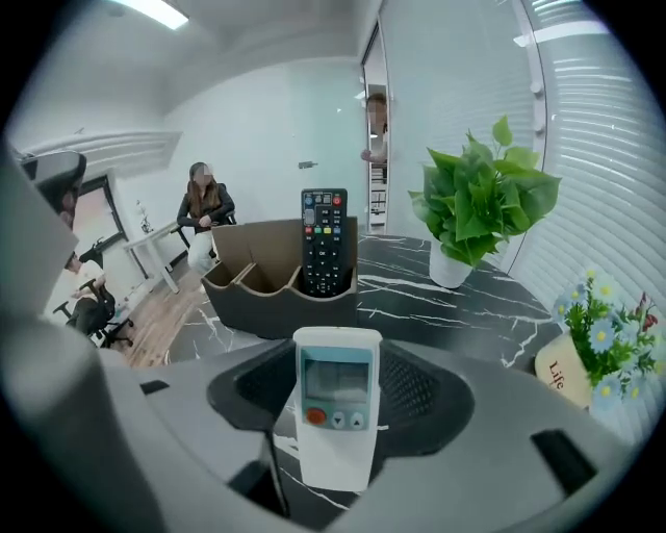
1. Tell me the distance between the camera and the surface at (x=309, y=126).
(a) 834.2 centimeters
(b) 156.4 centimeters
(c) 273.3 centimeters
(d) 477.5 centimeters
b
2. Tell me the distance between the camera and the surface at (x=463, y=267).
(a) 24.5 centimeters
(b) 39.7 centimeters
a
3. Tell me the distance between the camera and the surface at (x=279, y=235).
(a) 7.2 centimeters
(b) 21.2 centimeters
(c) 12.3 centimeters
b
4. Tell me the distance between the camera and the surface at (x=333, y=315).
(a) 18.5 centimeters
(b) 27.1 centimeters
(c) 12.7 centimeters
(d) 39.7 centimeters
a
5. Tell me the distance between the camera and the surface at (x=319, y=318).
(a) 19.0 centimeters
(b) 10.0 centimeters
a
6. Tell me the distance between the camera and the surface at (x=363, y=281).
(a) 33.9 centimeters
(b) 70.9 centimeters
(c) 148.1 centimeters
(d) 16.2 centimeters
a
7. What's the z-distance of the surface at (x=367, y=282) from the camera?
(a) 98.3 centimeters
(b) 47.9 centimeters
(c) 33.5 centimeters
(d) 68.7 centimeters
c
